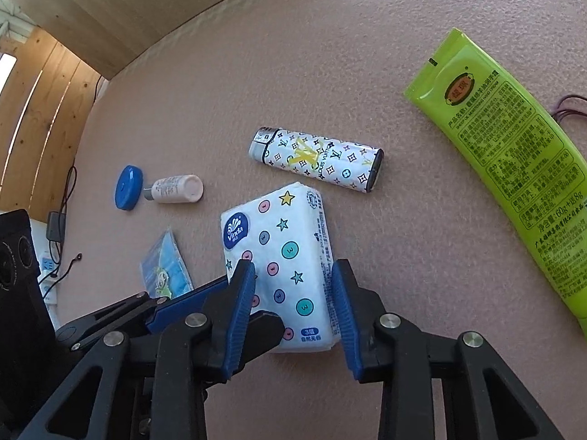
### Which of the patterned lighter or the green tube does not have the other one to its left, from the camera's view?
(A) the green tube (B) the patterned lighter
(B) the patterned lighter

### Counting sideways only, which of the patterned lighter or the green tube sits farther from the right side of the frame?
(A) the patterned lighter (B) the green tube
(A) the patterned lighter

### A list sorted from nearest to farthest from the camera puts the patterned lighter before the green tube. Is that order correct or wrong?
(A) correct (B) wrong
(B) wrong

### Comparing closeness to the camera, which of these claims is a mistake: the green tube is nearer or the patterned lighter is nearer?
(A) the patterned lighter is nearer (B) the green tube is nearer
(A) the patterned lighter is nearer

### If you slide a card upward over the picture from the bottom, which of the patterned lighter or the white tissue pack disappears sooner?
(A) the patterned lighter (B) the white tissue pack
(B) the white tissue pack

